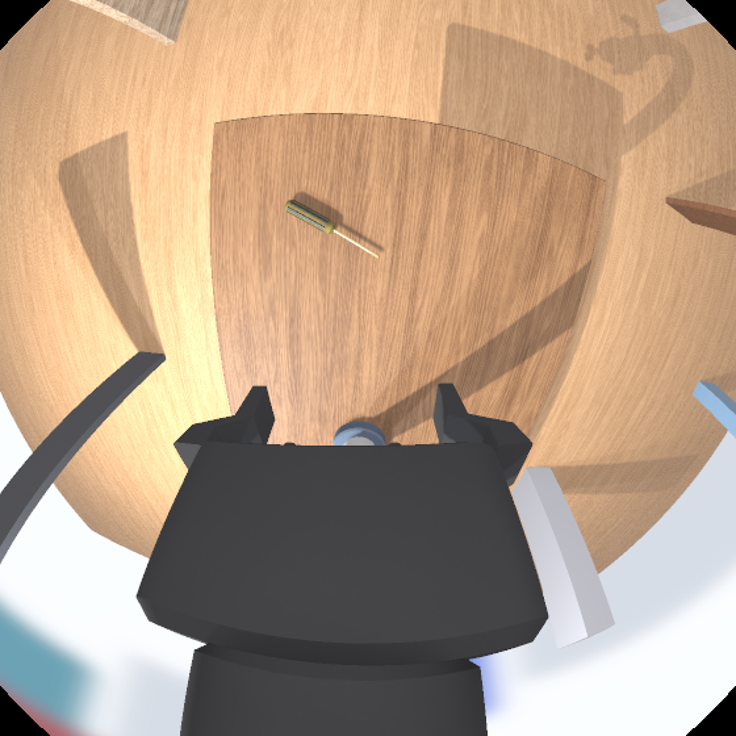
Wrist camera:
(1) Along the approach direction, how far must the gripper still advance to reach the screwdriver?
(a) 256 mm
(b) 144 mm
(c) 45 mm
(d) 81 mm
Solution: (a) 256 mm
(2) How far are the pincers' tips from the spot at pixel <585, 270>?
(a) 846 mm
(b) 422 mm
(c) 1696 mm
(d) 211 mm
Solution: (b) 422 mm
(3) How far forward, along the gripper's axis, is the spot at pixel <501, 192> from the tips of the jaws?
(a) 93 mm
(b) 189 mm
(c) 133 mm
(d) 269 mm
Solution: (d) 269 mm
